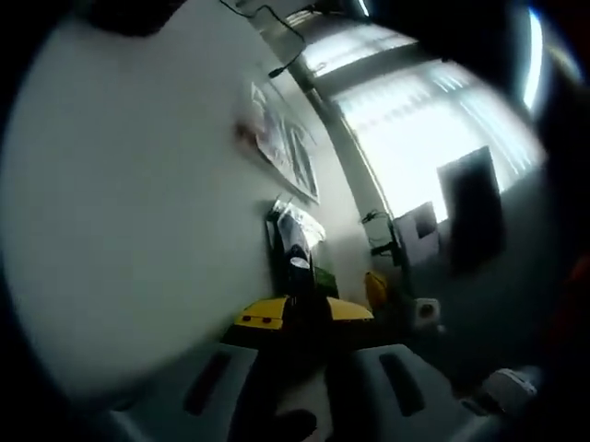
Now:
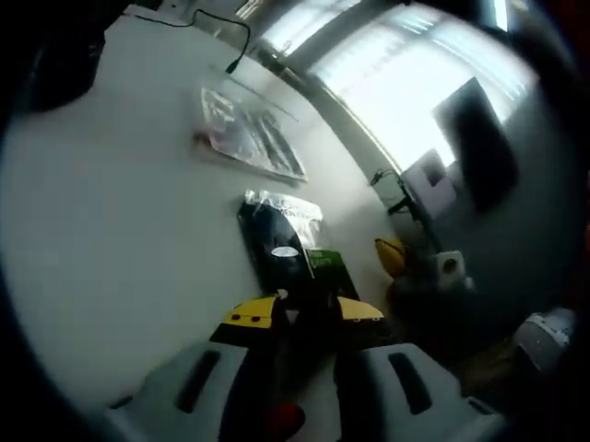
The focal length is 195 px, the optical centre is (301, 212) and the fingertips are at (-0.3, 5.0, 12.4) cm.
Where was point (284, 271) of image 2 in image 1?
[297, 279]
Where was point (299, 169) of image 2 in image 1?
[314, 190]
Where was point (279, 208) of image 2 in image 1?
[299, 222]
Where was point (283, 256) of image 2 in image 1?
[298, 266]
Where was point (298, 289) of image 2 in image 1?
[305, 301]
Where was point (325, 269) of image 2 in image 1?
[325, 287]
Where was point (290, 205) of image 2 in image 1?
[307, 222]
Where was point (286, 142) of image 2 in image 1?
[308, 161]
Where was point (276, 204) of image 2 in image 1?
[296, 218]
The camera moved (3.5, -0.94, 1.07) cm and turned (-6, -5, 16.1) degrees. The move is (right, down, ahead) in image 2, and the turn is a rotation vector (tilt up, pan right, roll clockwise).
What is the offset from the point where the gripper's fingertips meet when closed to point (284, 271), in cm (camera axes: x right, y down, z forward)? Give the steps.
In image 1: (297, 279)
Lens distortion: small
Without the rotation = (297, 279) rotated by (6, 5, -16.1) degrees = (329, 254)
Parallax in x = 329 − 284 = 45 px
Pixels from centre = 329 − 301 = 28 px
Depth = (focal length × move right − pixels from centre × move ahead) / parallax = (195 × 3.5 − 28 × 1.07) / 45 = (682.5 − 29.96) / 45 = 652.54 / 45 = 14.5 cm
Right of the camera = (x − centre x) × depth / focal length = (284 − 301) × 14.5 / 195 = -1.3 cm
Down from the camera = (y − centre y) × depth / focal length = (271 − 212) × 14.5 / 195 = 4.4 cm
Offset = (right, down, depth) − fingertips = (-1.3, 4.4, 14.5) − (-0.3, 5.0, 12.4) = (-1.0, -0.6, 2.1) cm
Between the fingers? no
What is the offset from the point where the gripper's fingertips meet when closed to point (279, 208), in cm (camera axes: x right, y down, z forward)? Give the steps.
In image 1: (299, 222)
Lens distortion: small
Without the rotation = (299, 222) rotated by (6, 5, -16.1) degrees = (316, 200)
Parallax in x = 316 − 279 = 37 px
Pixels from centre = 316 − 301 = 15 px
Depth = (focal length × move right − pixels from centre × move ahead) / parallax = (195 × 3.5 − 15 × 1.07) / 37 = (682.5 − 16.05) / 37 = 666.45 / 37 = 18.0 cm
Right of the camera = (x − centre x) × depth / focal length = (279 − 301) × 18.0 / 195 = -2.0 cm
Down from the camera = (y − centre y) × depth / focal length = (208 − 212) × 18.0 / 195 = -0.4 cm
Offset = (right, down, depth) − fingertips = (-2.0, -0.4, 18.0) − (-0.3, 5.0, 12.4) = (-1.7, -5.4, 5.6) cm
Between the fingers? no
